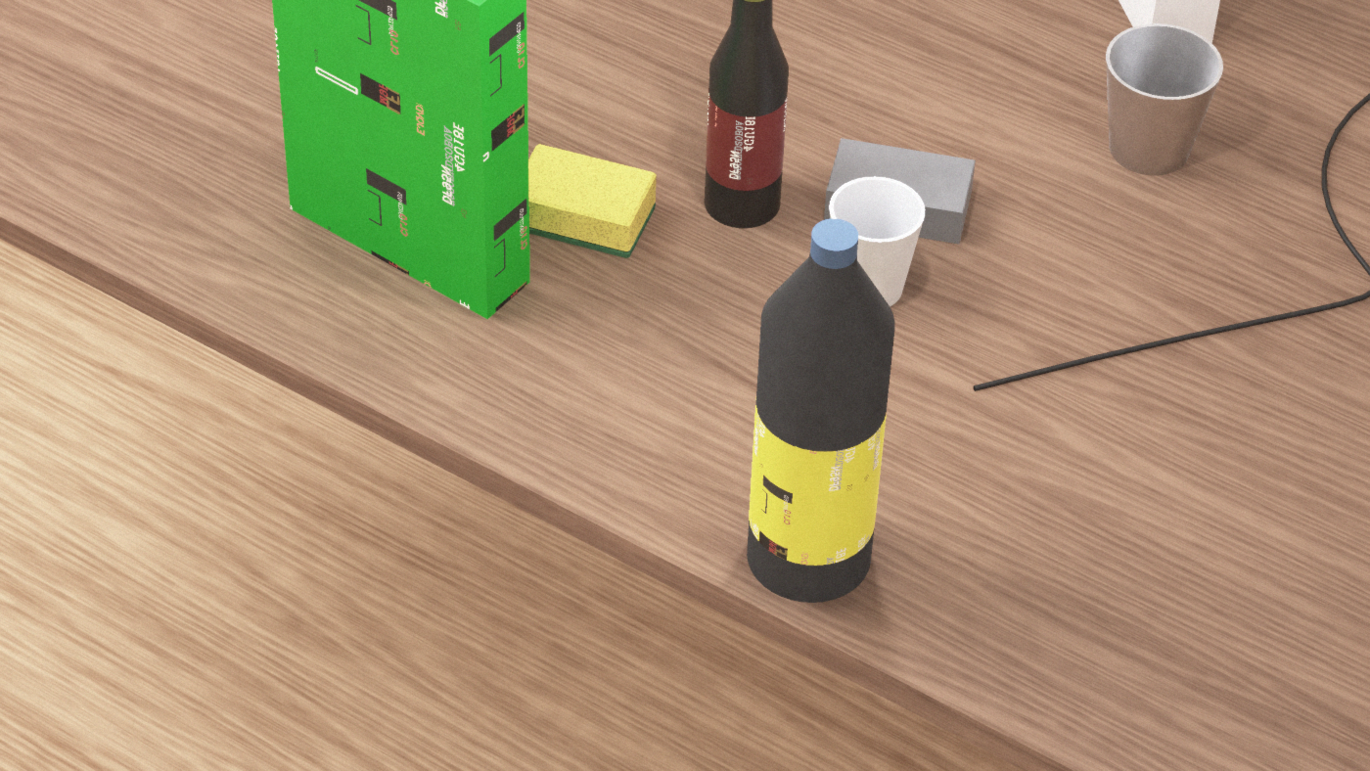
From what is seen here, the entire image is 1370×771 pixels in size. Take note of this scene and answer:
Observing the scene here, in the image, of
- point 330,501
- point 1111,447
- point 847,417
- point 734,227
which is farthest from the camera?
point 330,501

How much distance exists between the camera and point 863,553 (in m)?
2.205

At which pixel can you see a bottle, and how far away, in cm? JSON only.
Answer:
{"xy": [819, 423], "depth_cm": 208.4}

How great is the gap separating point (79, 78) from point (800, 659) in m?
0.922

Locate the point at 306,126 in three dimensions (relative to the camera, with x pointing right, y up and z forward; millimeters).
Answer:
(-286, 196, 2398)

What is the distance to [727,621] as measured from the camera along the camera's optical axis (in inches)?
121.37

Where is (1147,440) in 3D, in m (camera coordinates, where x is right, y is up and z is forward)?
(0.340, -0.041, 2.331)

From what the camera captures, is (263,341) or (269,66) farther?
(269,66)

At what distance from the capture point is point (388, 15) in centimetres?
225.2

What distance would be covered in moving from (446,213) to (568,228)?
0.427 feet

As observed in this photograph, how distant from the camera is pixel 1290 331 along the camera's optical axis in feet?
7.923

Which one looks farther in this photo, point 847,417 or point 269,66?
point 269,66

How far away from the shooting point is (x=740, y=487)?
7.508 feet

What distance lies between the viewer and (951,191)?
2463 millimetres

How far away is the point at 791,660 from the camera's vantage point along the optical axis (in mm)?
3051

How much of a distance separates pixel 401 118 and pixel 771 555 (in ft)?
1.404

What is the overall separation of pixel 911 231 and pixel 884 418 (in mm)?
276

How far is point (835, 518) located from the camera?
215.4 cm
